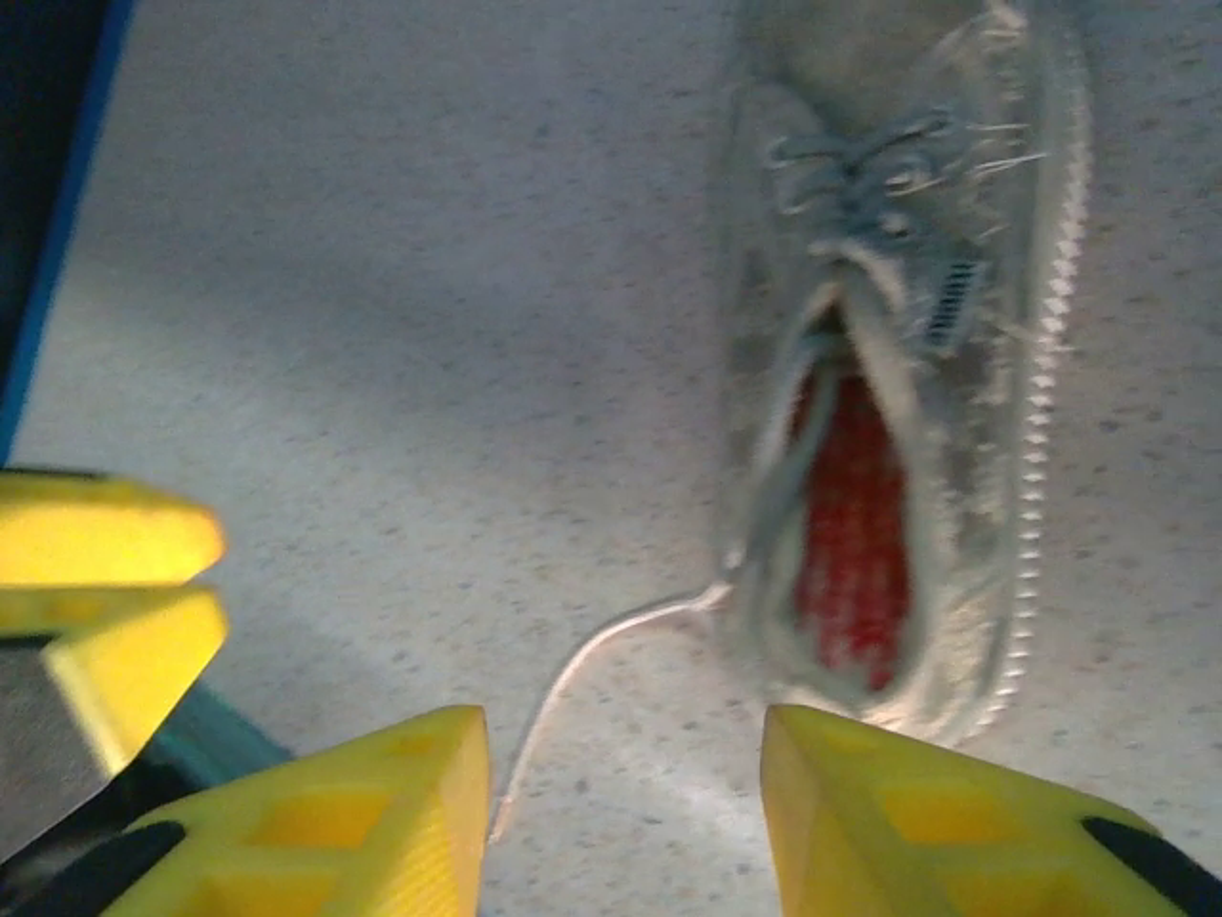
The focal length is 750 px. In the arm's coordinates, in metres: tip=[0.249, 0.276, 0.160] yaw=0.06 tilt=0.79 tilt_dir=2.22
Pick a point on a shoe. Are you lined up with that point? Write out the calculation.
Shoe: pixel (902, 167)
Going straight down, the gripper lands at: (789, 686)
Offset right in the image ≈ 0.025 m
Offset up in the image ≈ 0.121 m
Image right, in the arm's axes = (cos(yaw), sin(yaw)) = (cos(0.06), sin(0.06)) = (0.998, 0.060)
Image up, in the arm's axes = (-sin(yaw), cos(yaw)) = (-0.060, 0.998)
Move = offset right · image right + offset up · image up = 0.025 · (0.998, 0.060) + 0.121 · (-0.060, 0.998) = (0.018, 0.122) m
Target = tip + move = (0.249, 0.276) + (0.018, 0.122) = (0.267, 0.398) m
Length of the move = √(0.018² + 0.122²) = 0.123 m
Lined up (within 0.02 m)? 0.123 ≥ 0.02, so no
